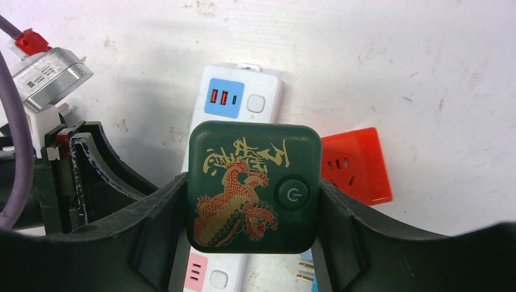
Query: If the red cube adapter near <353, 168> were put where the dark green dragon-printed plug cube near <255, 160> is and the dark green dragon-printed plug cube near <255, 160> where the red cube adapter is, would the dark green dragon-printed plug cube near <255, 160> be moving away from the camera?
Result: yes
Query: Pushing the red cube adapter over toward the dark green dragon-printed plug cube near <255, 160>: left or right, camera view?
Result: left
Query: Which direction should the red cube adapter be nudged, left or right, to bring it sideways toward the dark green dragon-printed plug cube near <255, 160> in the picture?
Result: left
Query: Is the sign of range_to(the red cube adapter) minus range_to(the dark green dragon-printed plug cube near <255, 160>) negative or positive?
Result: positive
